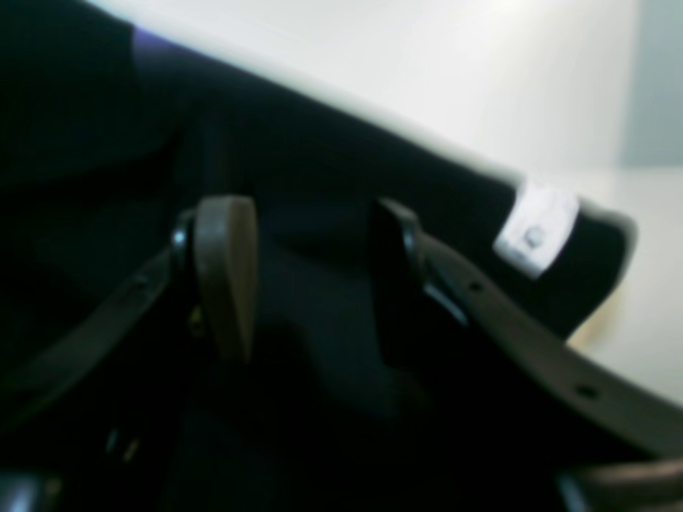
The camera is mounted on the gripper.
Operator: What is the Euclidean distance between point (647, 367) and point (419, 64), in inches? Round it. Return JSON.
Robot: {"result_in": 9}
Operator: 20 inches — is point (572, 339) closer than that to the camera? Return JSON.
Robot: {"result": true}
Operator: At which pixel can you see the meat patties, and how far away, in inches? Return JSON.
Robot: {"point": null, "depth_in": null}
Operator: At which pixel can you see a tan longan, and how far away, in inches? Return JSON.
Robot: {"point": null, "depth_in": null}
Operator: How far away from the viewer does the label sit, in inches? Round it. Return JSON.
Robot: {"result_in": 8}
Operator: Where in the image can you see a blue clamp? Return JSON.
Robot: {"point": null}
